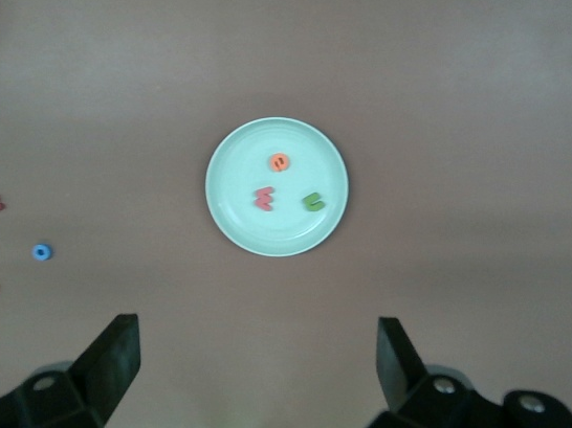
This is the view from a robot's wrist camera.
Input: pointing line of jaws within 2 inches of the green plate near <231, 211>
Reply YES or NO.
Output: NO.
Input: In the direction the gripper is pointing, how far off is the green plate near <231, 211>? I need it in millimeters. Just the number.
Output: 428
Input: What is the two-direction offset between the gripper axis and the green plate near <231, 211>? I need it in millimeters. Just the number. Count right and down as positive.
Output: -69, 39
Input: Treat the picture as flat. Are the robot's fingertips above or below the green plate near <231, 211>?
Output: Below.
